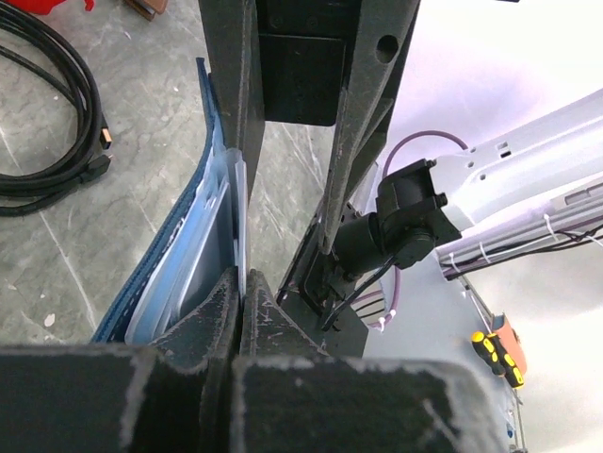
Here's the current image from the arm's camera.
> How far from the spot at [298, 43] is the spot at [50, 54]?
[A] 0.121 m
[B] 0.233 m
B
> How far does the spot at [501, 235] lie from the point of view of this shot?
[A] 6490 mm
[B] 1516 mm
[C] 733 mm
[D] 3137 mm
C
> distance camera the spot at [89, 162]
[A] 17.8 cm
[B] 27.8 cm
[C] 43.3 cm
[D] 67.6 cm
B
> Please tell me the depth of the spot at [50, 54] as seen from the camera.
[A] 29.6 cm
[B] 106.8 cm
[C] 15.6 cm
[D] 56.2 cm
A
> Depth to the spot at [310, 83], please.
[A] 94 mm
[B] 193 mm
B
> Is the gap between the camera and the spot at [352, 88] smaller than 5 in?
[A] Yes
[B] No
B
